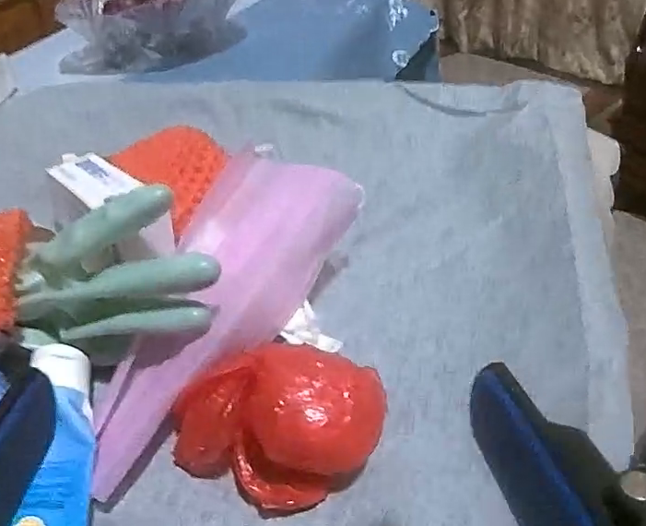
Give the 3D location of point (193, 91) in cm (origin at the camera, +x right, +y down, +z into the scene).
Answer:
(-11.3, -15.1, 47.6)

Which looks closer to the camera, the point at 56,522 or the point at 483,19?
the point at 56,522

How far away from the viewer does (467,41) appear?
2183 mm

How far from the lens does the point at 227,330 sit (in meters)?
0.214

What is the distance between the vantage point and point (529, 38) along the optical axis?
6.509 ft

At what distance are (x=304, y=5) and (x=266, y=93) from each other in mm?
479

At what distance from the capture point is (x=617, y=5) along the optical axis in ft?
5.449

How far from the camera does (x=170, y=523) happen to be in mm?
185

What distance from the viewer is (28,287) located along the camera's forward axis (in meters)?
0.229

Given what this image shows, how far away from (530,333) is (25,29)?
53.45 inches

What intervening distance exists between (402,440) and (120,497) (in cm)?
10.9

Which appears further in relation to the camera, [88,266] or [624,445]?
[88,266]

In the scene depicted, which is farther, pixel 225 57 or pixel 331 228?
pixel 225 57

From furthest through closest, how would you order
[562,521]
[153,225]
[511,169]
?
1. [511,169]
2. [153,225]
3. [562,521]

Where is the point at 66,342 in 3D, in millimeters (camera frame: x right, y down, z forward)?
(-111, 37, 228)

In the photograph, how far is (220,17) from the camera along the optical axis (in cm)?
63.8

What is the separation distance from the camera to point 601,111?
164.8cm

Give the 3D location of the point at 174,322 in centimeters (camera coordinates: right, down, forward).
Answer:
(-5.5, 2.3, 20.6)

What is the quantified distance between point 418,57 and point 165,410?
0.858 metres

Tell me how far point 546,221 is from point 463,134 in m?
0.137

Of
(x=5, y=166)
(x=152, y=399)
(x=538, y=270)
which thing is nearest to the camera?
(x=152, y=399)

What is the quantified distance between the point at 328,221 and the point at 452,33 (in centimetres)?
224.8

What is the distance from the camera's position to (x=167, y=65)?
636 mm
